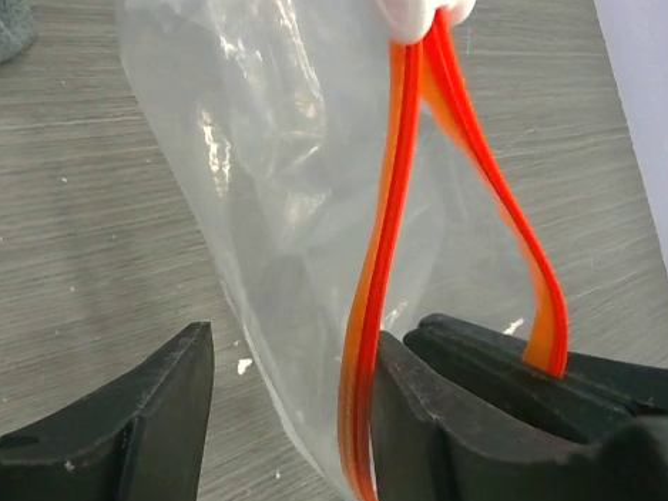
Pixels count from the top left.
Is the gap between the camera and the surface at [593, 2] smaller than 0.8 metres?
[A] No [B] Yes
[B] Yes
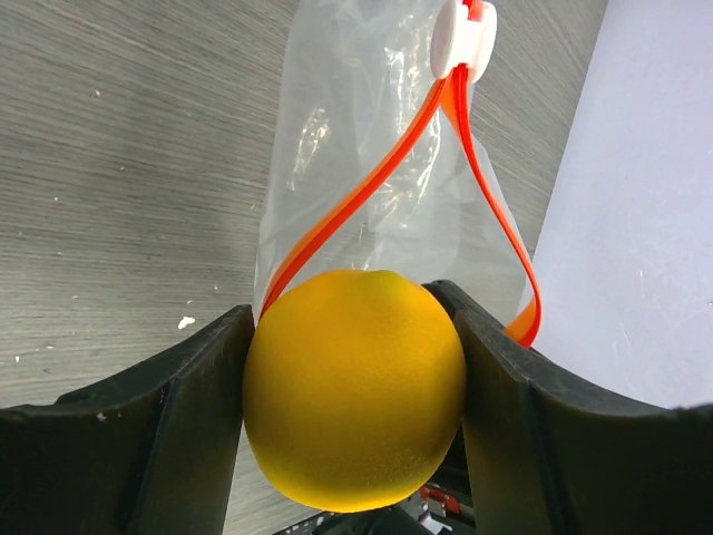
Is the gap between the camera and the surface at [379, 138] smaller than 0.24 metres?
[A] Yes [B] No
[B] No
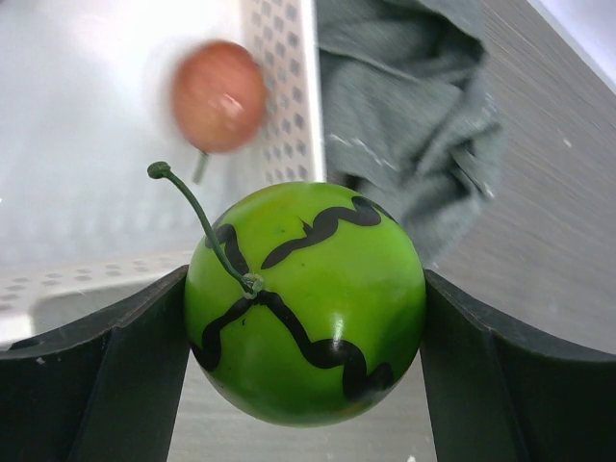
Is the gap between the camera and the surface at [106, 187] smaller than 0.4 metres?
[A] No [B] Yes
[B] Yes
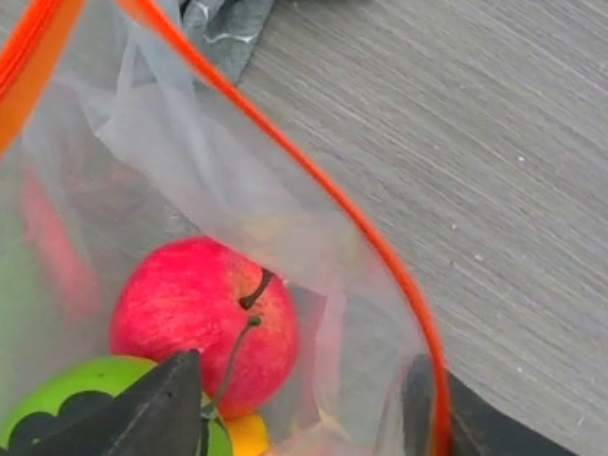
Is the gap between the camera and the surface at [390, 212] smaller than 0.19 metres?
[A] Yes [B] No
[B] No
